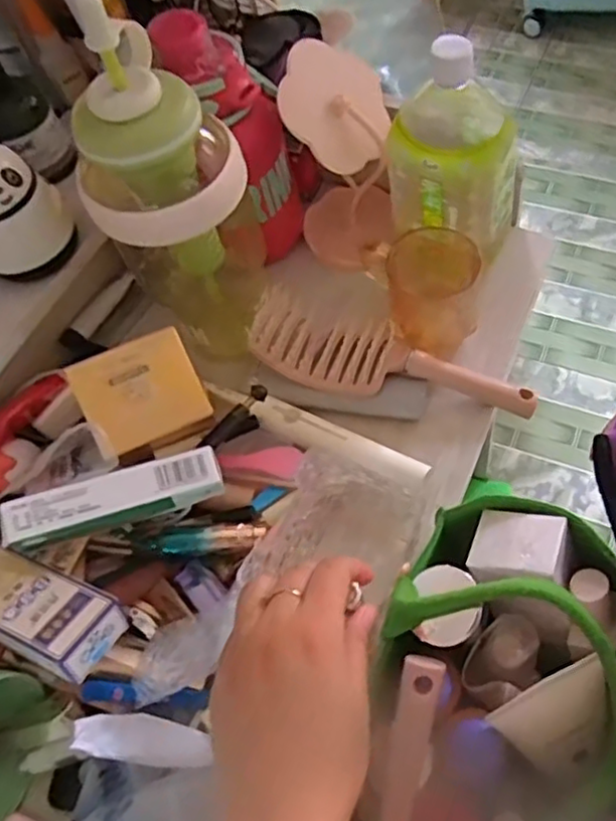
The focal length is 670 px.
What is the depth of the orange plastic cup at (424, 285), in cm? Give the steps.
Edges: (436, 227), (436, 357)
Actual size ≈ 10.9 cm
Size in the image = 357 - 227 = 130 px
Depth = focal length × actual size / size in the image = 670 × 10.9 / 130 = 56.2 cm
